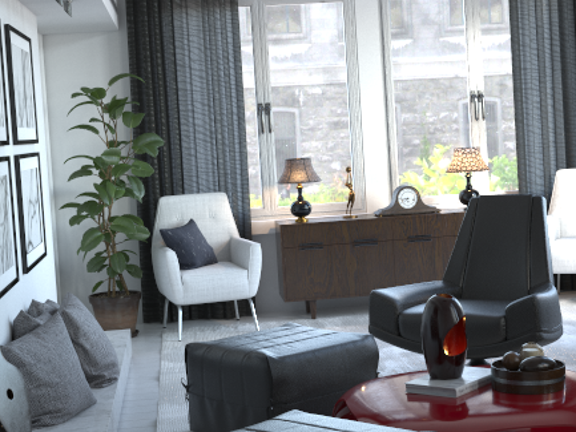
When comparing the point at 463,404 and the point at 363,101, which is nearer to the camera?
the point at 463,404

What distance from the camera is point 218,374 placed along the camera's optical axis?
178 inches

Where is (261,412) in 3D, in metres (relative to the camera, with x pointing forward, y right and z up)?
(4.36, -0.10, -0.73)

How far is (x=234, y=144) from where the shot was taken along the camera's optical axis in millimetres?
7576

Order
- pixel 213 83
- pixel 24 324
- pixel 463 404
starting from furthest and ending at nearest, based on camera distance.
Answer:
pixel 213 83, pixel 24 324, pixel 463 404

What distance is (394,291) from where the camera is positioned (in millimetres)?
5377

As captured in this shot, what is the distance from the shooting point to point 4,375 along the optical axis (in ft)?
11.7

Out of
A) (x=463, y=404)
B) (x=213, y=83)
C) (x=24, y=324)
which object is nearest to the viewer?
(x=463, y=404)

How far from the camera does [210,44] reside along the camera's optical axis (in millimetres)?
7460

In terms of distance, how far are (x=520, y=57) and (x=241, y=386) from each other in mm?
4049

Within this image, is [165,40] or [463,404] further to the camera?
[165,40]

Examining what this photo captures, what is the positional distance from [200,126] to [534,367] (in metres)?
4.12

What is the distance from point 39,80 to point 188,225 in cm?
138

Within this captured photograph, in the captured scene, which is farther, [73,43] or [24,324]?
[73,43]

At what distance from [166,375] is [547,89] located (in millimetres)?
3401

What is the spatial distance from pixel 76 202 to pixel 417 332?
125 inches

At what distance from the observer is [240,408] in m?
4.45

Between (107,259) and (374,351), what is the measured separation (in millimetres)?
3378

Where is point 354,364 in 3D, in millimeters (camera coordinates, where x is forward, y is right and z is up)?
(4562, 257, -575)

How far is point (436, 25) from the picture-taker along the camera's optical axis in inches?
306

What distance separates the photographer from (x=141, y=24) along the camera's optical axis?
292 inches

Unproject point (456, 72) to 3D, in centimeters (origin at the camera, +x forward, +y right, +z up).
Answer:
(781, 112, 96)

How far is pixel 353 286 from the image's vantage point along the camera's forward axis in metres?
7.32
